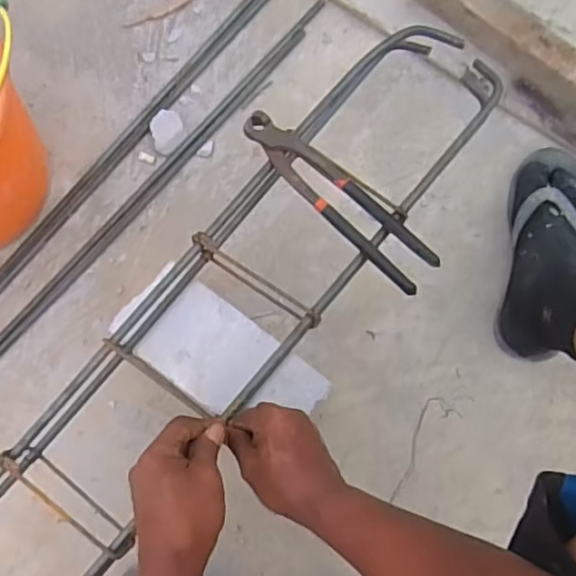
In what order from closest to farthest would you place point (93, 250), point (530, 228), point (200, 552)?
point (200, 552) < point (530, 228) < point (93, 250)

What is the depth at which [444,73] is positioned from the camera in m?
0.827

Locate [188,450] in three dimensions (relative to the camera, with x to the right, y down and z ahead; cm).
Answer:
(-7.2, 11.7, 43.2)

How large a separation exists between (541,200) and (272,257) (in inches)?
13.53

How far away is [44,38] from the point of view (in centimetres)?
87.7

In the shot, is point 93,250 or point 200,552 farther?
point 93,250

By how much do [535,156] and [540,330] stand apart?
25.4cm

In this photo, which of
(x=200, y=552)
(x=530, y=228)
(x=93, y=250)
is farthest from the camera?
(x=93, y=250)

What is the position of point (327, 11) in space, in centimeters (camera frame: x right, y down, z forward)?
(5.6, -38.9, 85.8)

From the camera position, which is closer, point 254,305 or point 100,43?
point 254,305

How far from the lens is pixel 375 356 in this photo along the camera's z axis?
77.6cm

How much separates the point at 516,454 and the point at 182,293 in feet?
1.482

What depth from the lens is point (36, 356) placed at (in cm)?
80.7

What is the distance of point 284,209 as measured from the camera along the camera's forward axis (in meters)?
0.814

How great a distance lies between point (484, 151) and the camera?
0.803m

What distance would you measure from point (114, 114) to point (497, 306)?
0.582m

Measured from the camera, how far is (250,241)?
0.808m

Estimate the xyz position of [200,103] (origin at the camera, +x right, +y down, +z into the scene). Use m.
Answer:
(-0.122, -0.255, 0.840)

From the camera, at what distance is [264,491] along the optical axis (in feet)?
1.596

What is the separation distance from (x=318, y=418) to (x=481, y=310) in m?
0.249

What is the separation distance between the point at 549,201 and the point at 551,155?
0.071 meters

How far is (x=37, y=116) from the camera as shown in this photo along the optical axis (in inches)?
33.66
